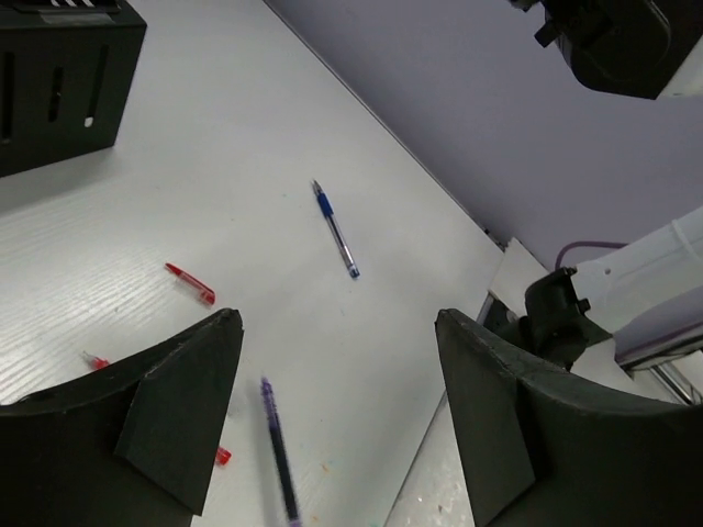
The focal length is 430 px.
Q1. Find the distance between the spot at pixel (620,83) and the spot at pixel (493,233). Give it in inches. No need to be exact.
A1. 22

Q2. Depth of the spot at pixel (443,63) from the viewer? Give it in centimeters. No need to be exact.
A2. 70

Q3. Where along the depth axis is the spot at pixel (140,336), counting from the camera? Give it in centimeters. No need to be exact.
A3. 32

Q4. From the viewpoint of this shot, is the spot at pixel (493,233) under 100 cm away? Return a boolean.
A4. True

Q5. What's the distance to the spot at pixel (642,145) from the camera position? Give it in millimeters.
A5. 625

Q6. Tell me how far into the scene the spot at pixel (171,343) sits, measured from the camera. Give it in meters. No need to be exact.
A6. 0.11

